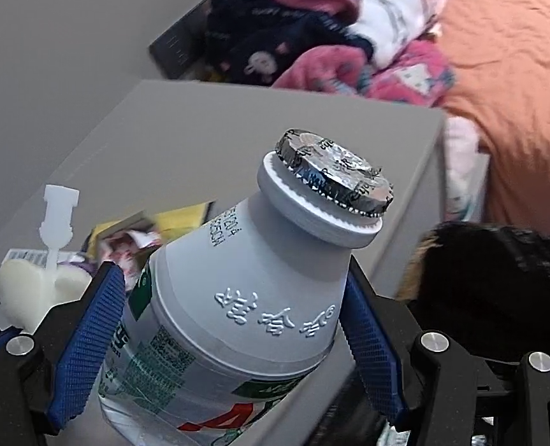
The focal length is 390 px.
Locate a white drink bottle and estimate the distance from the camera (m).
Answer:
[247, 300], 0.099 m

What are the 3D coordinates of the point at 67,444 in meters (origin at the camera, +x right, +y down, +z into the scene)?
(-0.162, 0.193, 0.255)

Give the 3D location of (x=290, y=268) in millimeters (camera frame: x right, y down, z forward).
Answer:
(4, 12, 101)

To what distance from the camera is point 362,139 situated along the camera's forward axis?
1.123ft

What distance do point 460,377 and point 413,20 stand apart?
782 mm

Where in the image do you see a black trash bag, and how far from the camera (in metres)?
(546,300), 0.326 metres

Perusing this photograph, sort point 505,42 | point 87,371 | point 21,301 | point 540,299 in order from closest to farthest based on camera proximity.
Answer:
point 87,371 → point 21,301 → point 540,299 → point 505,42

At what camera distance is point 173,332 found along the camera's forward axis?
3.92 inches

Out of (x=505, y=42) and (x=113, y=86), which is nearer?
(x=113, y=86)

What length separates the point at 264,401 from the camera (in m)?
0.114

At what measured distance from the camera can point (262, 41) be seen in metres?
0.548

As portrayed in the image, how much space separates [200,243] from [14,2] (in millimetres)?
537

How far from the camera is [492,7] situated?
802 millimetres

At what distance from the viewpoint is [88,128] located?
1.830 feet

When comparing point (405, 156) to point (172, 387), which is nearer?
point (172, 387)

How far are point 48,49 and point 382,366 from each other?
1.930ft

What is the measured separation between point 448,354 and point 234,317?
53 millimetres

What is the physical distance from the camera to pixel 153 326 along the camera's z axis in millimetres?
103

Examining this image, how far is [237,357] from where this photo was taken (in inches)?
3.87
